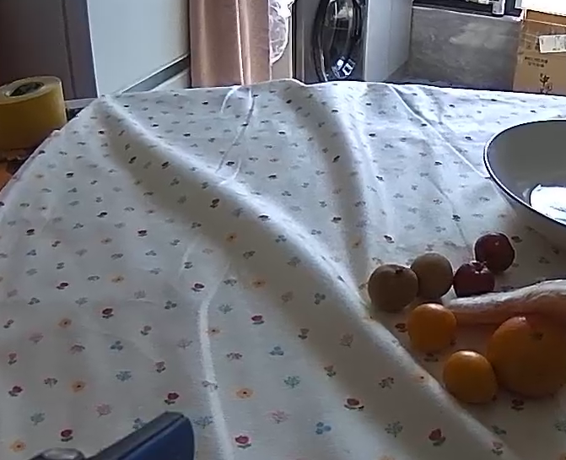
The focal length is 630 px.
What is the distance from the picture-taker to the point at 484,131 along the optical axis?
22.39 inches

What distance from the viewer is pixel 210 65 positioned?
139.8 cm

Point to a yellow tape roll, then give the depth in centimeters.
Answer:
(26, 112), 57.2 centimeters

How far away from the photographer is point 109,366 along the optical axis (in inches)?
12.55

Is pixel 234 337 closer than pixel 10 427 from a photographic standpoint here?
No

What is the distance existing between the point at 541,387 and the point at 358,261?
0.149 meters

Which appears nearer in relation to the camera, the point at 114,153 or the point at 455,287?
the point at 455,287

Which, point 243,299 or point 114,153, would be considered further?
point 114,153

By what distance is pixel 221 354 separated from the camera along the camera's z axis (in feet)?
1.068

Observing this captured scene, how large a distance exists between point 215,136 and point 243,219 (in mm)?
178

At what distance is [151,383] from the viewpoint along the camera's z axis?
1.009ft

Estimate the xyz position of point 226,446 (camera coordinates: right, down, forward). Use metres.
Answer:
(-0.028, 0.096, 0.270)

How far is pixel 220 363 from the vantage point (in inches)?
12.56

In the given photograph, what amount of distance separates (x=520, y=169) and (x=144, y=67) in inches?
37.45

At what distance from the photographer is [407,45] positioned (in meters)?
2.912

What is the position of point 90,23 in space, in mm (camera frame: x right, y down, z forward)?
(-355, -367, 1049)

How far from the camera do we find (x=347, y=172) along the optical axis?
1.586ft

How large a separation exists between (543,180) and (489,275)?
156 millimetres
